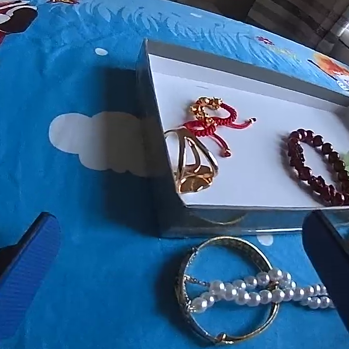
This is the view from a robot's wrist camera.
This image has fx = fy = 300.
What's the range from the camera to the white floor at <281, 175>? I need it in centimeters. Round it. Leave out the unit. 23
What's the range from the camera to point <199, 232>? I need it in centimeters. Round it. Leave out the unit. 16
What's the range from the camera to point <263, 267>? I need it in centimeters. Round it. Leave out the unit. 17
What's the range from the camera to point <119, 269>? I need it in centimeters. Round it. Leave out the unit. 14
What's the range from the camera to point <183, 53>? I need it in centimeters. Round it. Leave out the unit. 26
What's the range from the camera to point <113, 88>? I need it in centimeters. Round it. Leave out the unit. 23
